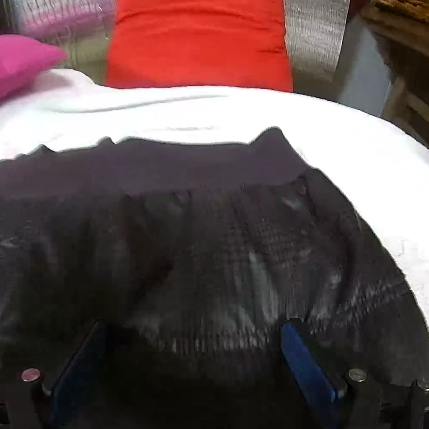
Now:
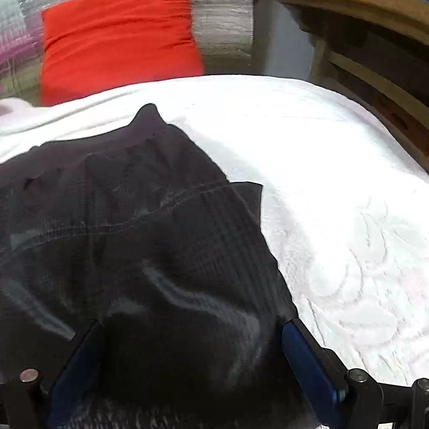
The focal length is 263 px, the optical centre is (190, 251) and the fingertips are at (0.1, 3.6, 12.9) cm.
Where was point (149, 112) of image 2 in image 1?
[276, 140]
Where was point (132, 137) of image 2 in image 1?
[259, 166]
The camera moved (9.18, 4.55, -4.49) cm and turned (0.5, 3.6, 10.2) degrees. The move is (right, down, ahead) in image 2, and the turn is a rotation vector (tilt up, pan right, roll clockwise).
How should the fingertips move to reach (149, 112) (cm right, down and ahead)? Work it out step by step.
Same point in image 1: (276, 140)
Lens distortion: too large to triangulate
Estimated depth ~ 28.1 cm
Right of the camera ~ -5.0 cm
Down from the camera ~ -16.6 cm
Offset = (right, down, depth) - fingertips = (-5.0, -16.6, 28.1) - (0.1, 3.6, 12.9) = (-5.1, -20.2, 15.2) cm
If I closed now, would that point be between the fingertips? no
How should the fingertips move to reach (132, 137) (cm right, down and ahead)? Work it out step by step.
Same point in image 1: (259, 166)
Lens distortion: too large to triangulate
Estimated depth ~ 25.0 cm
Right of the camera ~ -6.0 cm
Down from the camera ~ -11.9 cm
Offset = (right, down, depth) - fingertips = (-6.0, -11.9, 25.0) - (0.1, 3.6, 12.9) = (-6.1, -15.5, 12.1) cm
If I closed now, would that point be between the fingertips? no
